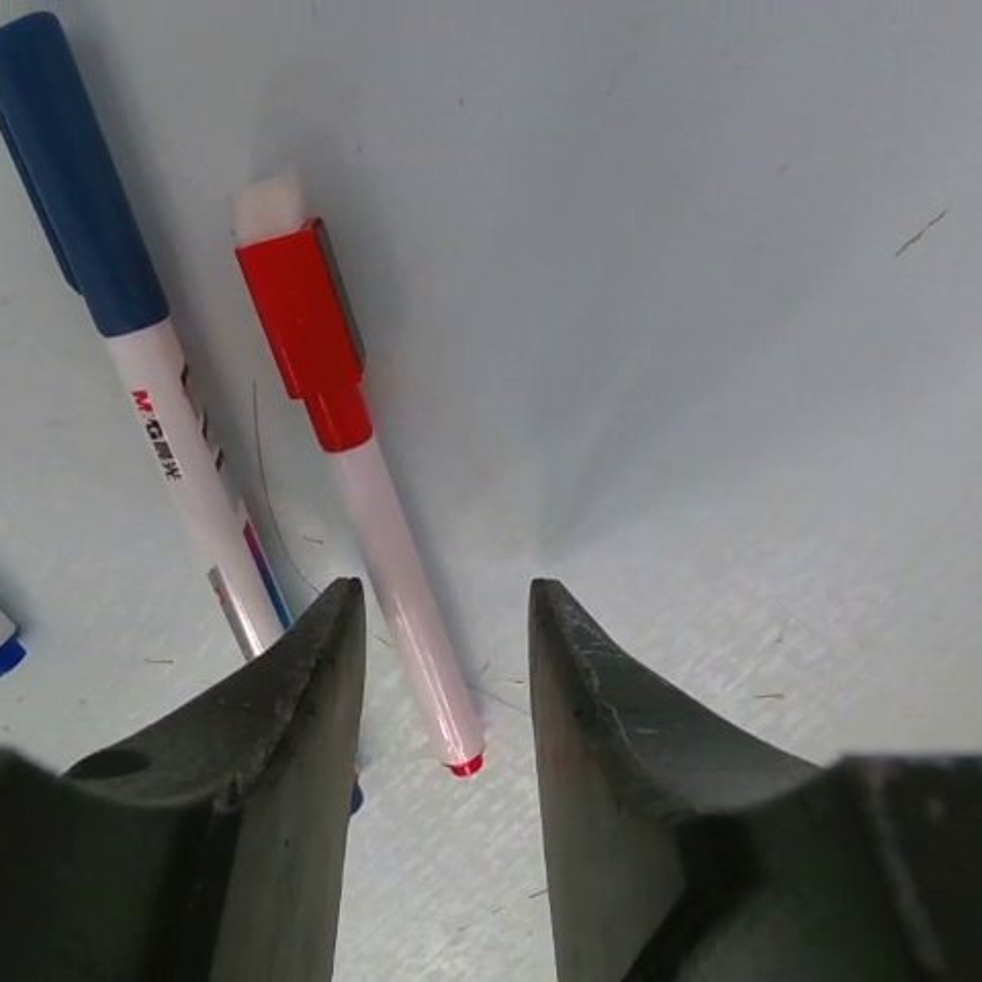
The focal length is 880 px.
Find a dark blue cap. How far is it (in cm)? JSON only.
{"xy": [29, 76], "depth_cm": 11.5}
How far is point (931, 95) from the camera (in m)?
0.129
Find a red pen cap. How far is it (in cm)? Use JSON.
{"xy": [293, 287], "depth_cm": 12.6}
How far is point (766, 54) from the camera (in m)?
0.126
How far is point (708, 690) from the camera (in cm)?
17.3
